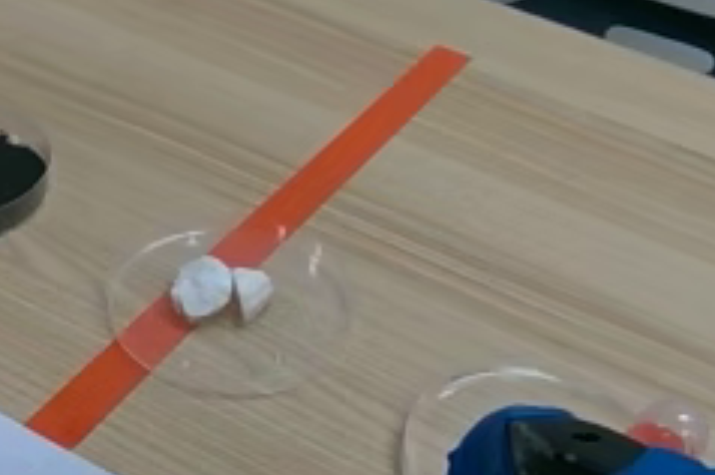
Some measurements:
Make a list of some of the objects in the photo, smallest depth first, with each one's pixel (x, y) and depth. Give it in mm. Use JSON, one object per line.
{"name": "white rock", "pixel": [202, 290], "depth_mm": 429}
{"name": "white rock", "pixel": [250, 290], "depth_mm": 433}
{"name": "clear petri dish", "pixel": [307, 320], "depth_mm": 441}

